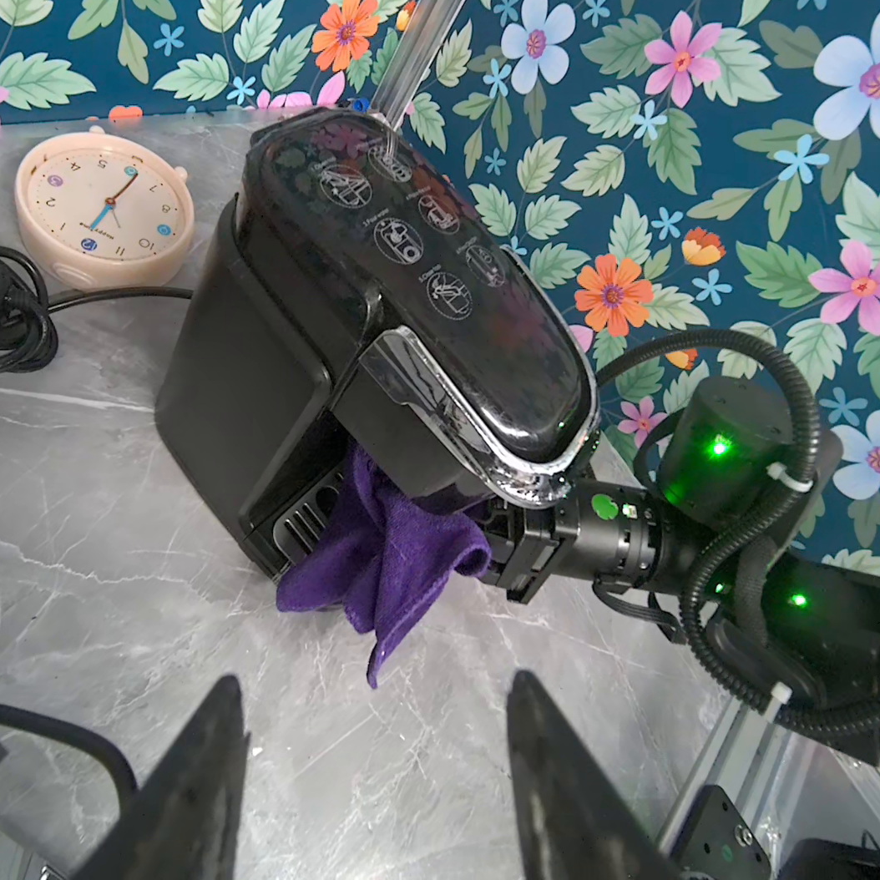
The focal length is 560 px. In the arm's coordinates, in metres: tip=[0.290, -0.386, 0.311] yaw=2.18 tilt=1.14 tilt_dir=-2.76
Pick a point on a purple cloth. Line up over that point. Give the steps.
Purple cloth: pixel (382, 550)
Where the gripper would land: (155, 772)
Offset right in the image ≈ 0.080 m
Offset up in the image ≈ 0.090 m
Image right, in the arm's axes = (cos(yaw), sin(yaw)) = (cos(2.18), sin(2.18)) = (-0.572, 0.820)
Image up, in the arm's axes = (-sin(yaw), cos(yaw)) = (-0.820, -0.572)
Move = offset right · image right + offset up · image up = 0.080 · (-0.572, 0.820) + 0.090 · (-0.820, -0.572) = (-0.120, 0.014) m
Goal = tip + move = (0.290, -0.386) + (-0.120, 0.014) = (0.170, -0.372) m
Length of the move = √((-0.120)² + 0.014²) = 0.121 m
Lined up already (within 0.02 m)? 0.121 ≥ 0.02, so no
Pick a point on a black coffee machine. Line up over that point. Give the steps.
Black coffee machine: pixel (374, 330)
Where the gripper would land: (155, 772)
Offset right in the image ≈ 0.026 m
Offset up in the image ≈ 0.135 m
Image right, in the arm's axes = (cos(yaw), sin(yaw)) = (cos(2.18), sin(2.18)) = (-0.572, 0.820)
Image up, in the arm's axes = (-sin(yaw), cos(yaw)) = (-0.820, -0.572)
Move = offset right · image right + offset up · image up = 0.026 · (-0.572, 0.820) + 0.135 · (-0.820, -0.572) = (-0.126, -0.056) m
Goal = tip + move = (0.290, -0.386) + (-0.126, -0.056) = (0.164, -0.442) m
Length of the move = √((-0.126)² + (-0.056)²) = 0.138 m
Lined up already (within 0.02 m)? 0.138 ≥ 0.02, so no
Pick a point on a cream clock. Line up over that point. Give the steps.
Cream clock: pixel (100, 211)
Where the gripper would land: (155, 772)
Offset right in the image ≈ -0.121 m
Offset up in the image ≈ 0.335 m
Image right, in the arm's axes = (cos(yaw), sin(yaw)) = (cos(2.18), sin(2.18)) = (-0.572, 0.820)
Image up, in the arm's axes = (-sin(yaw), cos(yaw)) = (-0.820, -0.572)
Move = offset right · image right + offset up · image up = -0.121 · (-0.572, 0.820) + 0.335 · (-0.820, -0.572) = (-0.205, -0.291) m
Goal = tip + move = (0.290, -0.386) + (-0.205, -0.291) = (0.085, -0.677) m
Length of the move = √((-0.205)² + (-0.291)²) = 0.356 m
Lined up already (within 0.02 m)? 0.356 ≥ 0.02, so no
